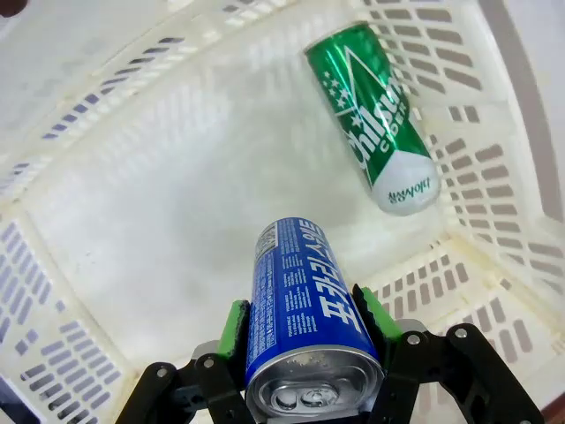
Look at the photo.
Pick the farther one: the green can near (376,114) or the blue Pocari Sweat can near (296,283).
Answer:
the green can
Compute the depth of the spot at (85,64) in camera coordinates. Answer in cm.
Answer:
12.5 cm
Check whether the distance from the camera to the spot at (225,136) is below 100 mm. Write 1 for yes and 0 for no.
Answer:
0
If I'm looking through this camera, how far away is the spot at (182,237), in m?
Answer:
0.266 m
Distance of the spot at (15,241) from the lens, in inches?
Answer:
9.2 in
